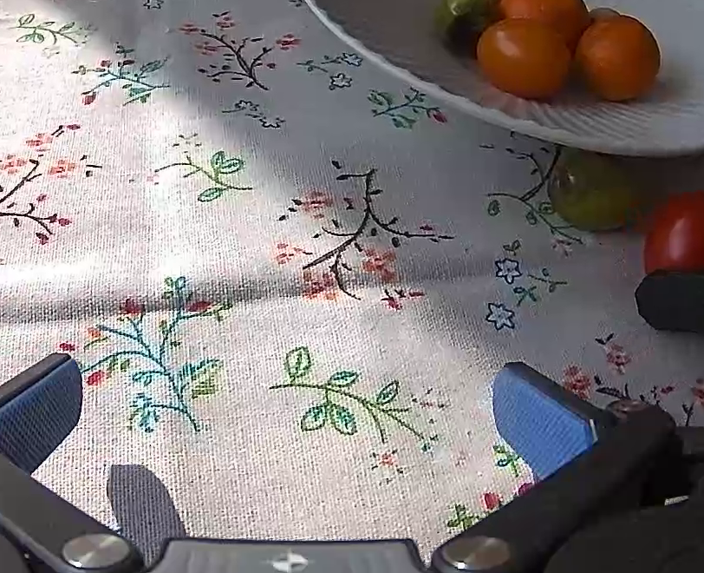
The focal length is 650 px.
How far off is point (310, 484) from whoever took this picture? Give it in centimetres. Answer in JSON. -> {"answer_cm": 15.5}
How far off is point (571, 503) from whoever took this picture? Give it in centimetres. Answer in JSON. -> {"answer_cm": 7.4}
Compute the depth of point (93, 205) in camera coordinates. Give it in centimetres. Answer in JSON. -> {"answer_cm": 19.9}
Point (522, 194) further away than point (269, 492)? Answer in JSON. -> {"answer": true}
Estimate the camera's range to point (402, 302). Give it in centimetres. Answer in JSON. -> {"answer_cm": 19.0}
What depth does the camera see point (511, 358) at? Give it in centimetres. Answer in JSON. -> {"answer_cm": 18.3}
